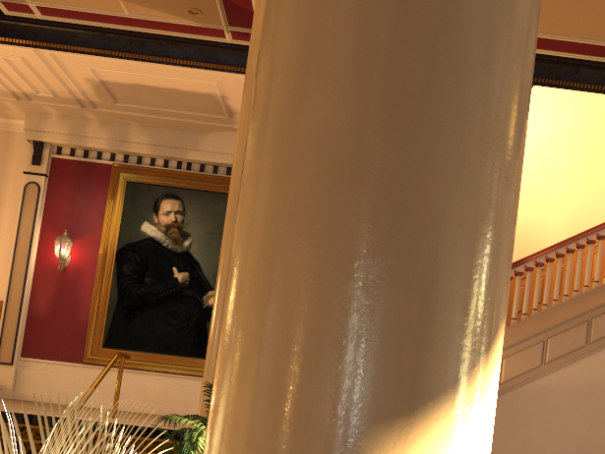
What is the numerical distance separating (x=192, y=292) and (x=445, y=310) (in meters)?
14.0

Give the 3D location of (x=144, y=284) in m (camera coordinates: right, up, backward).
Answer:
(-2.65, -0.99, -14.79)

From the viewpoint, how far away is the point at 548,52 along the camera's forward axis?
31.6 ft

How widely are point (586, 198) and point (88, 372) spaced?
916 cm

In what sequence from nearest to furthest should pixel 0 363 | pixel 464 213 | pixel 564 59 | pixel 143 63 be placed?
pixel 464 213 < pixel 564 59 < pixel 143 63 < pixel 0 363

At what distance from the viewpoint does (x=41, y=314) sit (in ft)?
48.4

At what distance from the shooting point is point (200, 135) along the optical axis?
14.9m

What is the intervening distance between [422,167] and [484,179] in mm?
81

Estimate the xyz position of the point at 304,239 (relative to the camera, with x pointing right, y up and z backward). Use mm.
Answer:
(4, -14, -931)

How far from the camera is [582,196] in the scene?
1513 centimetres

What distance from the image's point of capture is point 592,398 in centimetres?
1076

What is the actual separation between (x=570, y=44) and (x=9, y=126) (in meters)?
10.1

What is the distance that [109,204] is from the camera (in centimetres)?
1505

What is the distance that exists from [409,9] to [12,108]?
14999 mm

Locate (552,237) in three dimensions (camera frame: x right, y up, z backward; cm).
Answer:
(445, -17, -1500)

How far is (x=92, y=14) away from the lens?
10466 millimetres

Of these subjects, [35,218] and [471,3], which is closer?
[471,3]

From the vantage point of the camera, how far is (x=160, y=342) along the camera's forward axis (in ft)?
47.9

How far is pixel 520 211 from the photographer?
15.1 m

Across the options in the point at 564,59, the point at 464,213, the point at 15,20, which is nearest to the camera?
the point at 464,213

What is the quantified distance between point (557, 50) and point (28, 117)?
30.1 ft

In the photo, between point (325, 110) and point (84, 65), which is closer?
point (325, 110)

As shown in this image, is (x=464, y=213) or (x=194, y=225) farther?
(x=194, y=225)
